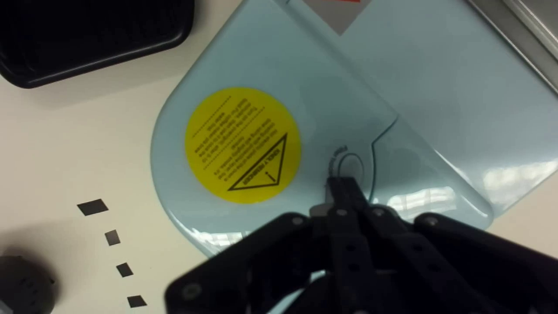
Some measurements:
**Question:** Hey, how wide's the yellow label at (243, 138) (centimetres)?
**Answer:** 6.6 centimetres.

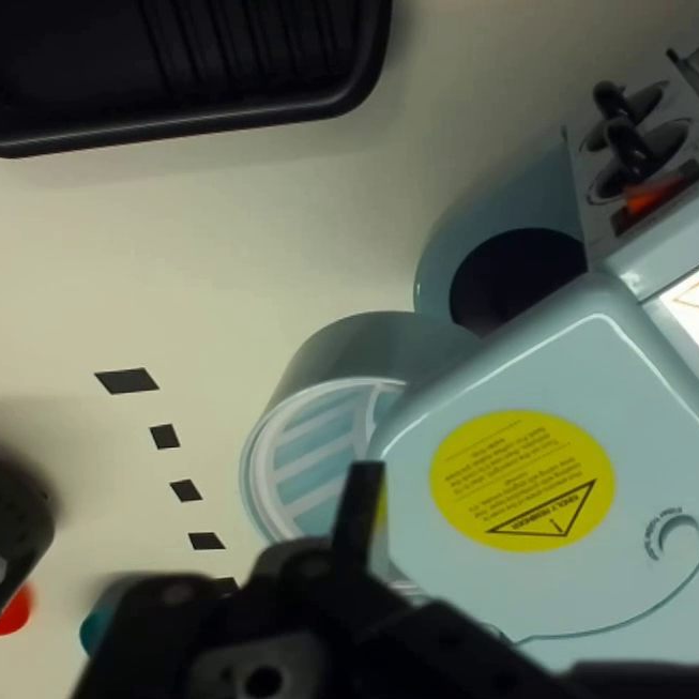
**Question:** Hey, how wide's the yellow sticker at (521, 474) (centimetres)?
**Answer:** 6.6 centimetres.

